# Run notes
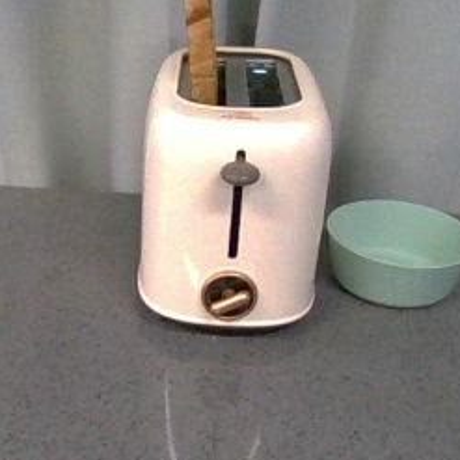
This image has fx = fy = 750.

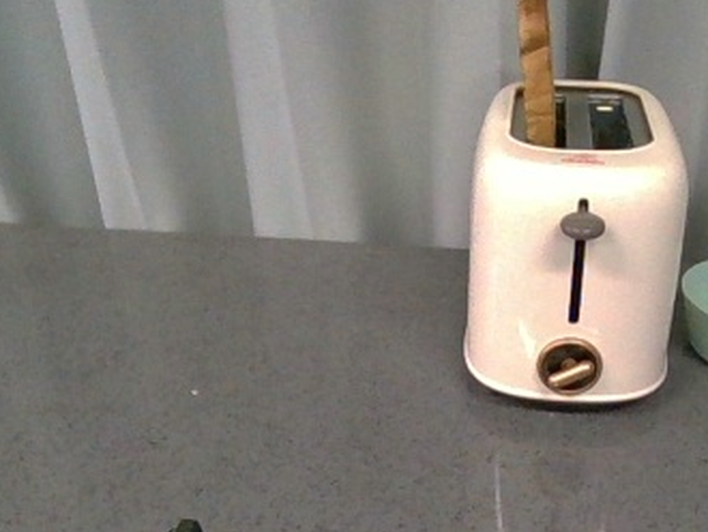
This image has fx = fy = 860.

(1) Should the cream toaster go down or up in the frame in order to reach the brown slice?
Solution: Up.
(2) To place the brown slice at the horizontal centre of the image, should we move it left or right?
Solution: Left.
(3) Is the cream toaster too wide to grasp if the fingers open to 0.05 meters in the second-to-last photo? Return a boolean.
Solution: True
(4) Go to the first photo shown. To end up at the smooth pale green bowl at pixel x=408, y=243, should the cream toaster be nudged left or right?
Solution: Right.
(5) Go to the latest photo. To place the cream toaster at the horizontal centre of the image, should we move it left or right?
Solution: Left.
